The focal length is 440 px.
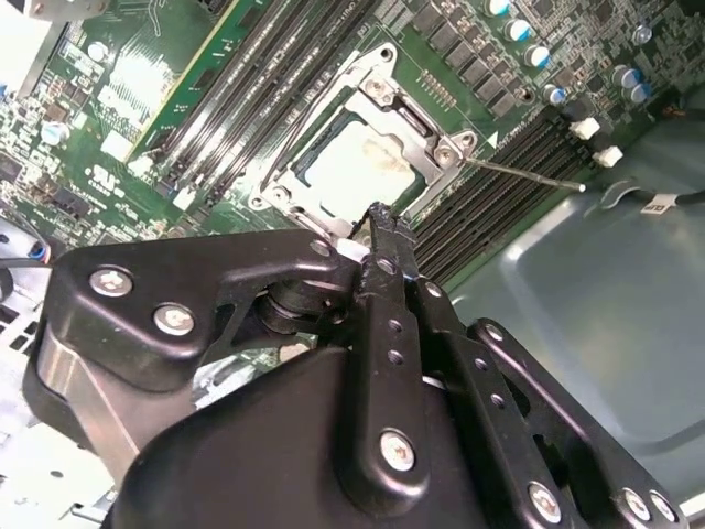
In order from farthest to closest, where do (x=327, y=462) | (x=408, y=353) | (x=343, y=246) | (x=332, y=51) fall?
(x=332, y=51) > (x=343, y=246) > (x=408, y=353) > (x=327, y=462)

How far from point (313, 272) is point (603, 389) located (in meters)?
0.122

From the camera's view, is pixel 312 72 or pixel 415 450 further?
pixel 312 72

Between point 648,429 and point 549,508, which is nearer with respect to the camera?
point 549,508

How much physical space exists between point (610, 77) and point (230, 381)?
292mm

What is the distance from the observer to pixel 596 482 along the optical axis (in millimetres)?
83

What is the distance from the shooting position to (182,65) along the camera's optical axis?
19.0cm

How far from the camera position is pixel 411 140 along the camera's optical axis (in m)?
0.204

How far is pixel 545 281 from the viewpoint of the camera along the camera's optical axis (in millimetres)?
213

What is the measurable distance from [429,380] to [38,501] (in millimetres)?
236

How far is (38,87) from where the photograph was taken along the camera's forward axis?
0.631ft

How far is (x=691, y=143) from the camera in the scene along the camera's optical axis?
0.189 meters

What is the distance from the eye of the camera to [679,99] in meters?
0.202

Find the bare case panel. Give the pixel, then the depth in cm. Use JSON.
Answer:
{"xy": [584, 309], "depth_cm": 18.8}

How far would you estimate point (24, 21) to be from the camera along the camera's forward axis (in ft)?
0.566

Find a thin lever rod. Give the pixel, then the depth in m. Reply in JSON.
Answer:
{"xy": [527, 173], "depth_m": 0.217}

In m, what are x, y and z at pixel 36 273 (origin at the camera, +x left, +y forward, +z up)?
(0.188, 0.260, -0.007)

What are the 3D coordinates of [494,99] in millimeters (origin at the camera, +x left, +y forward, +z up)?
(-66, 200, 75)

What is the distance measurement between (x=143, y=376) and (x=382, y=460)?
0.037 metres
